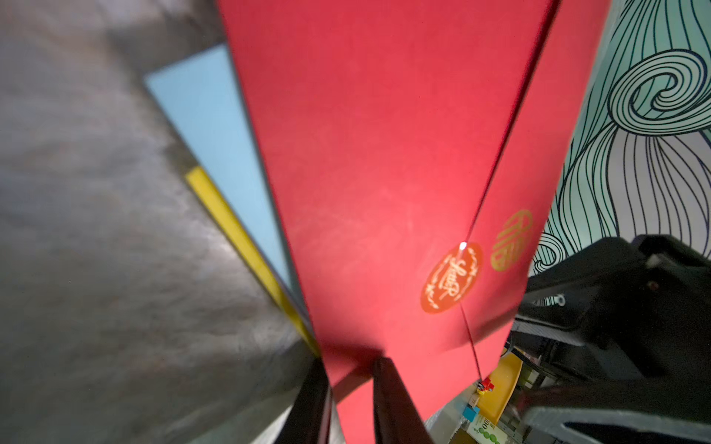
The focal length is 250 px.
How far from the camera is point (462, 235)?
91 mm

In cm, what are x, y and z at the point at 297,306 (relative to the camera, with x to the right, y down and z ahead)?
(-1.6, 2.3, 7.6)

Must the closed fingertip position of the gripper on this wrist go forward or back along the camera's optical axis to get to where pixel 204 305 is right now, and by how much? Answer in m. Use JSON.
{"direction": "back", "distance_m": 0.037}

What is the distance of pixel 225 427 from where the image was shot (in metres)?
0.075

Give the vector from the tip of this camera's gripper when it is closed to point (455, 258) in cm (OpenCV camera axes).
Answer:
(4.1, -3.9, 0.2)

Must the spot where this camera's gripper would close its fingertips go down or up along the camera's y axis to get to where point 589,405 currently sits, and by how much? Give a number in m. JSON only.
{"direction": "down", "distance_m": 0.019}

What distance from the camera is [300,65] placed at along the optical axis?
0.149 feet

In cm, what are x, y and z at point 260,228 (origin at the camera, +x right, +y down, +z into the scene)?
(-2.1, 0.0, 5.8)

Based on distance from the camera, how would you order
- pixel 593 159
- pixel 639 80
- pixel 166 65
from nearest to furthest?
pixel 166 65, pixel 639 80, pixel 593 159

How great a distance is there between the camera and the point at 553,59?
7.2 cm

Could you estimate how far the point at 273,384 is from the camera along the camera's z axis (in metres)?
0.084

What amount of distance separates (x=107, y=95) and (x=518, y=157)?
0.341 ft

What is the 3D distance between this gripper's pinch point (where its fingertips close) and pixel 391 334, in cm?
2.1

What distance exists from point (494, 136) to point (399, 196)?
35mm

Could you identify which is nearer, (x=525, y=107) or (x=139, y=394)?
(x=139, y=394)

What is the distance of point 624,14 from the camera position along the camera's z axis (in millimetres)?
388

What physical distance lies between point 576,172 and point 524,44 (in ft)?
1.937

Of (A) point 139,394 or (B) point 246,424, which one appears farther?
(B) point 246,424

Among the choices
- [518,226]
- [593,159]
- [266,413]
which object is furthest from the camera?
[593,159]

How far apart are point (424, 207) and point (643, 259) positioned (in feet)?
0.495

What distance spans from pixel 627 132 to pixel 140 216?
0.664 m

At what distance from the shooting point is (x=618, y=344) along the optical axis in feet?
0.476

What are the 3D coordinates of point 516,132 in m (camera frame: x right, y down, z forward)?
(0.052, -0.028, 0.078)

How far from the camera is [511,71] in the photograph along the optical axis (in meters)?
0.066

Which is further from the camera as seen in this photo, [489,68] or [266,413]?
[266,413]

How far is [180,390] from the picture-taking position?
0.199ft

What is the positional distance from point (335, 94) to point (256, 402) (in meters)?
0.089
